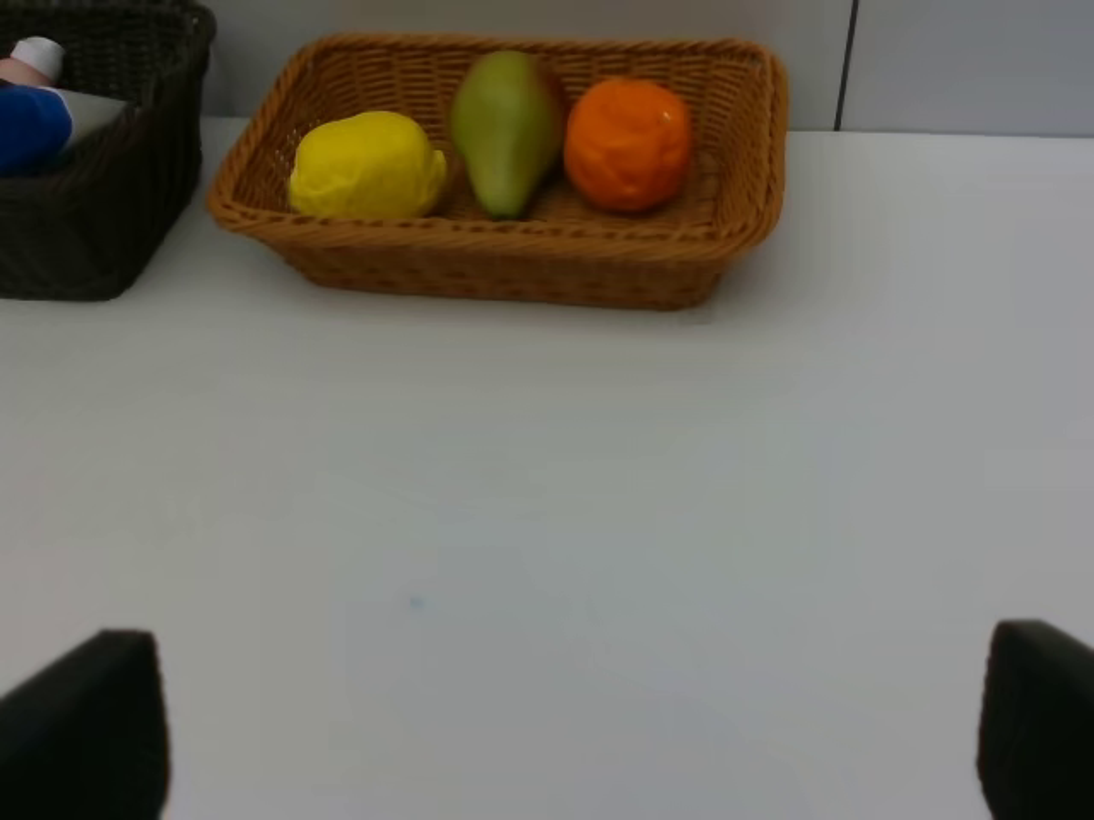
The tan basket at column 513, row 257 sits 0.529 m from the camera.
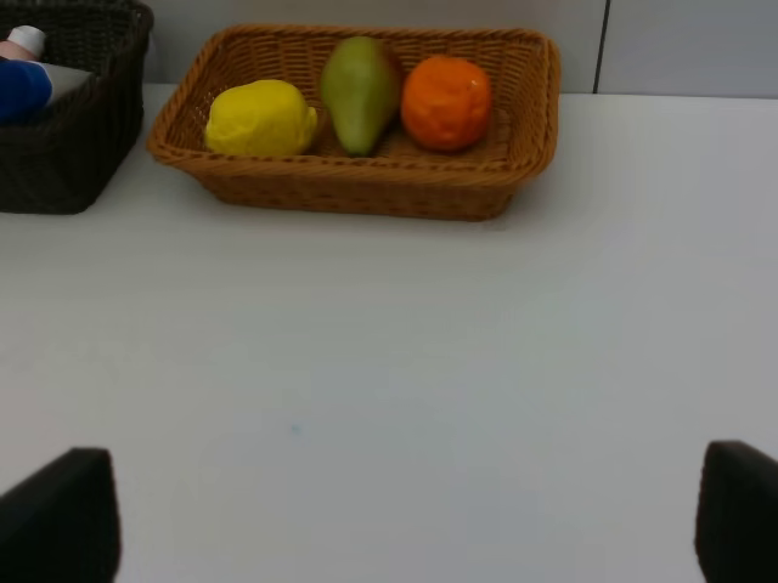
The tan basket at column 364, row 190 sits 0.540 m from the camera.
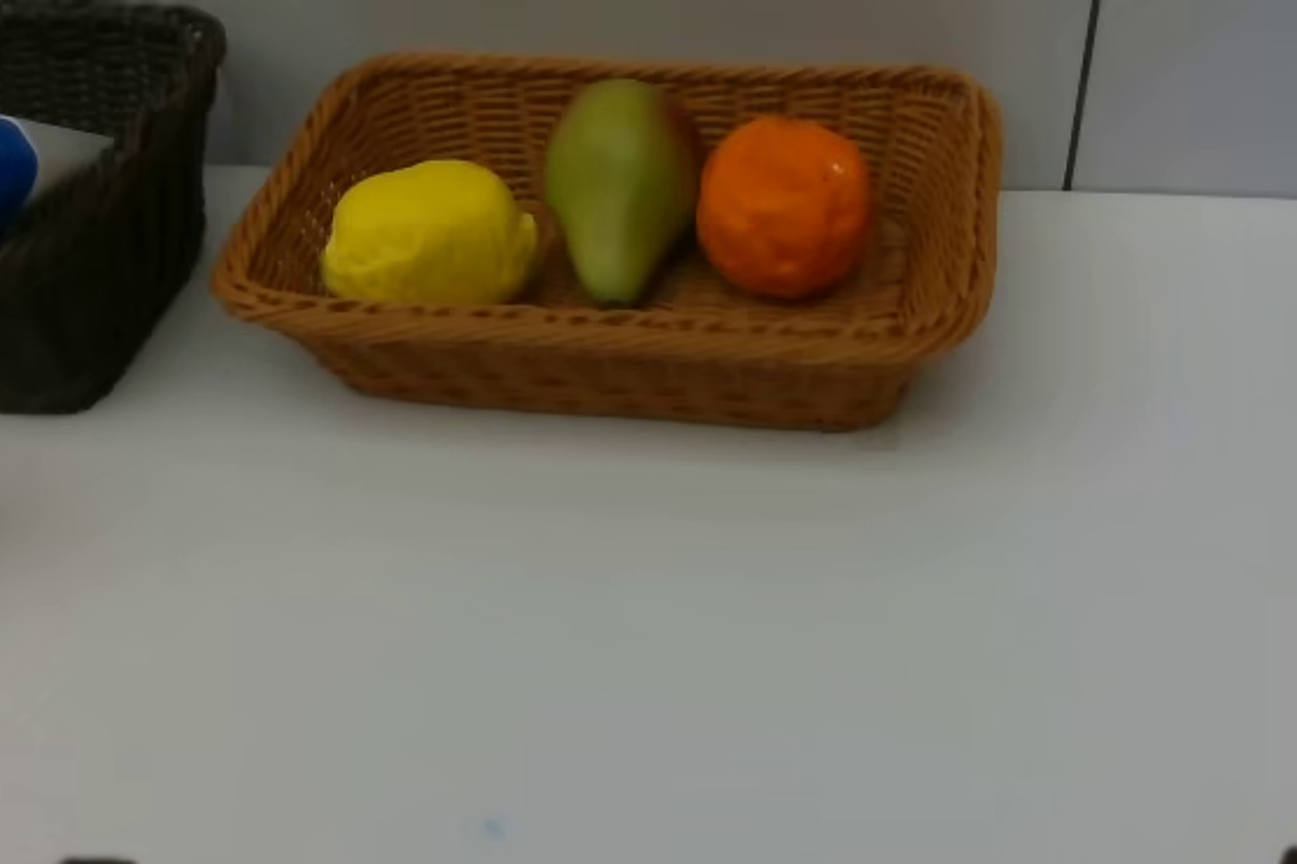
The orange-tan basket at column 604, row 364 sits 0.539 m from the camera.
